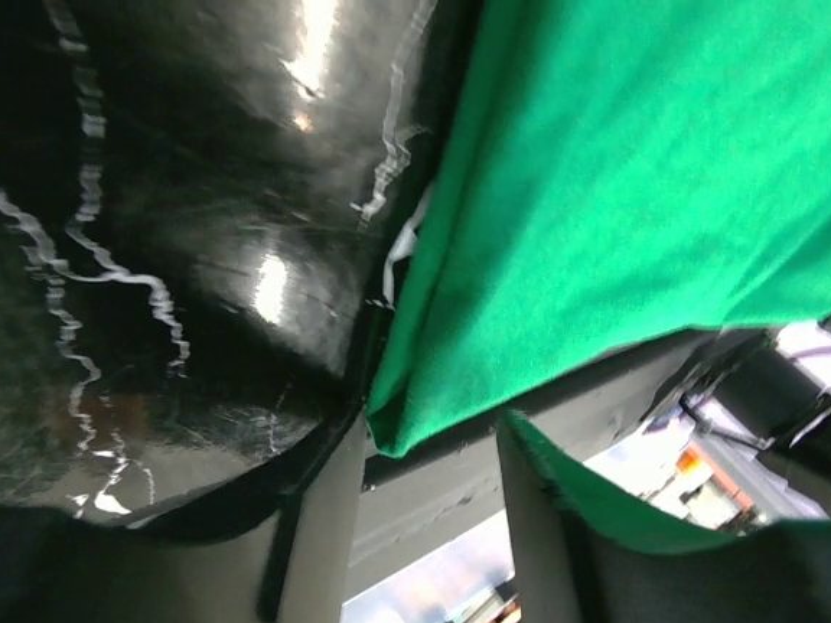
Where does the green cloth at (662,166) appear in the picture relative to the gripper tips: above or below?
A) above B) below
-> A
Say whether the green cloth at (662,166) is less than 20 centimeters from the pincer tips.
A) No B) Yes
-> B
